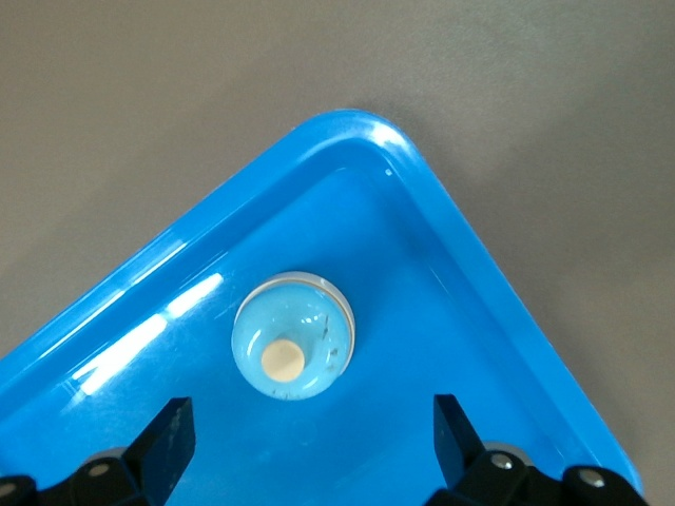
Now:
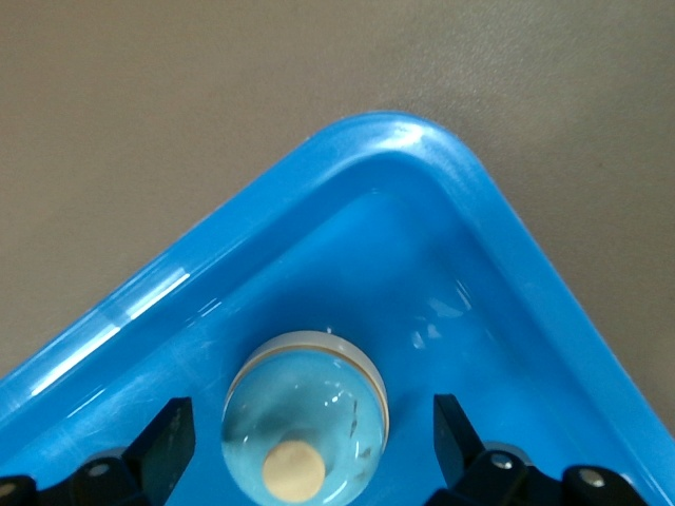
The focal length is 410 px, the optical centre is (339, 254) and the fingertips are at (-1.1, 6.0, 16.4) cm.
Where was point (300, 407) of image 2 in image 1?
[289, 319]
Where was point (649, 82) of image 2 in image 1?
[550, 87]
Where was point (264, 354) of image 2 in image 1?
[263, 286]
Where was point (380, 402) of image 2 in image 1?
[347, 320]
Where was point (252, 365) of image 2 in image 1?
[255, 293]
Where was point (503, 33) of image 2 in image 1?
[443, 48]
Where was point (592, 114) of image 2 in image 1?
[508, 110]
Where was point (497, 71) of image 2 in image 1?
[438, 77]
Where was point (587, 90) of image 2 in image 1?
[505, 92]
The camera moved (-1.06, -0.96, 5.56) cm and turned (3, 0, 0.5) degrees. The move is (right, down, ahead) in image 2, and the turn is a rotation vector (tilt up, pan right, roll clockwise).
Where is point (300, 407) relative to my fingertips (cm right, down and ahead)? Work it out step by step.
Match in image 1: (289, 319)
Lens distortion: small
Corrected for the turn = (289, 319) rotated by (-3, 0, -0.5) degrees = (289, 342)
Disparity in y = 342 - 407 = -65 px
Pixels from centre = 342 - 254 = 88 px
Depth = (focal length * move down - pixels from centre * move ahead) / disparity = (410 * (-0.96) - 88 * 5.56) / (-65) = (-393.6 - 489.28) / (-65) = -882.88 / (-65) = 13.6 cm
Right of the camera = (x - centre x) * depth / focal length = (300 - 339) * 13.6 / 410 = -1.3 cm
Down from the camera = (y - centre y) * depth / focal length = (407 - 254) * 13.6 / 410 = 5.1 cm
Offset = (right, down, depth) - fingertips = (-1.3, 5.1, 13.6) - (-1.1, 6.0, 16.4) = (-0.2, -0.9, -2.8) cm
Would the fingertips close on that exact spot? maybe
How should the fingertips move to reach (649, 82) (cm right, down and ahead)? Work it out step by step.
Match in image 1: (550, 87)
Lens distortion: small
Corrected for the turn = (550, 87) rotated by (-3, 0, -0.5) degrees = (545, 110)
Disparity in x = 545 - 649 = -104 px
Pixels from centre = 545 - 339 = 206 px
Depth = (focal length * move right - pixels from centre * move ahead) / disparity = (410 * (-1.06) - 206 * 5.56) / (-104) = (-434.6 - 1145.36) / (-104) = -1579.96 / (-104) = 15.2 cm
Right of the camera ~ 11.6 cm
Down from the camera ~ -6.5 cm
Offset = (right, down, depth) - fingertips = (11.6, -6.5, 15.2) - (-1.1, 6.0, 16.4) = (12.7, -12.5, -1.2) cm
Would the fingertips close on that exact spot? no
